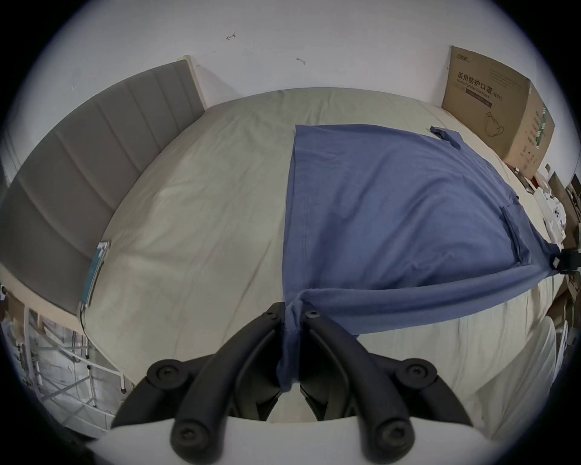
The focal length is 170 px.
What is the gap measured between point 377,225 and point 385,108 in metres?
0.58

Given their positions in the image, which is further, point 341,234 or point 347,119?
point 347,119

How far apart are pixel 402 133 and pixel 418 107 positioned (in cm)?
55.2

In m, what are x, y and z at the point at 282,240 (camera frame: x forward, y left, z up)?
(0.203, 0.009, -0.009)

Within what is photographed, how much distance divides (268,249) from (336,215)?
9.1cm

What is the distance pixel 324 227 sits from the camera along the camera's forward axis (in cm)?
19.6

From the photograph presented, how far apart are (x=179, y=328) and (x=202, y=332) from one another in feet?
0.11

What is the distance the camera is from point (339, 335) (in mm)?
67

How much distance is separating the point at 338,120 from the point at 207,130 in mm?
433

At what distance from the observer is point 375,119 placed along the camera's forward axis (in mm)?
391

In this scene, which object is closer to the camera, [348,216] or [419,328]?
[419,328]

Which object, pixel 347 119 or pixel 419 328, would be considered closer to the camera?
pixel 419 328

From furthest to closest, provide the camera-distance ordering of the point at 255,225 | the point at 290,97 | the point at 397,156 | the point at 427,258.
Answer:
the point at 290,97
the point at 397,156
the point at 255,225
the point at 427,258

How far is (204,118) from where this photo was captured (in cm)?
61.8

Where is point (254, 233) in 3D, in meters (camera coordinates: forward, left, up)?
(0.215, 0.047, 0.000)

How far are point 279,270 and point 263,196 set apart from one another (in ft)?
0.39

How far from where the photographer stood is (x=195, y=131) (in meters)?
0.51

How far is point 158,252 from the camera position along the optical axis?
21.7 cm

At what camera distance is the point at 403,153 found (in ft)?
0.89

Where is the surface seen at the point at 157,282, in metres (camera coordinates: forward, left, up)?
(0.189, 0.186, -0.069)

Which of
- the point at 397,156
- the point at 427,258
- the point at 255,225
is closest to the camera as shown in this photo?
the point at 427,258

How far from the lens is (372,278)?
0.16 m

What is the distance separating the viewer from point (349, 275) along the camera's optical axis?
0.16 m
